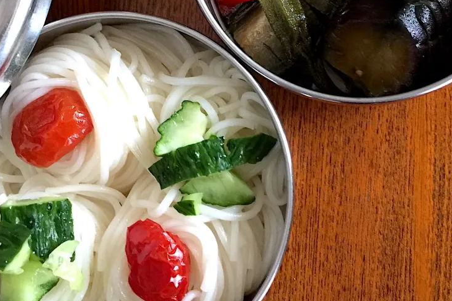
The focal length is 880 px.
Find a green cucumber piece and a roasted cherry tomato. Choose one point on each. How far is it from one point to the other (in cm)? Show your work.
Green cucumber piece: pixel (191, 162), depth ~ 29.2 cm
Roasted cherry tomato: pixel (157, 264), depth ~ 28.8 cm
Offset in the image plane ~ 3.5 cm
Depth offset = 29.2 - 28.8 = 0.4 cm
Straight-line distance = sqrt(offset in the image plane**2 + depth offset**2) = sqrt(3.5**2 + 0.4**2) = 3.5 cm
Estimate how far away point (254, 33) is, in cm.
31.0
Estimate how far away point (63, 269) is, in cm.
29.0
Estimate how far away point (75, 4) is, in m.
0.331
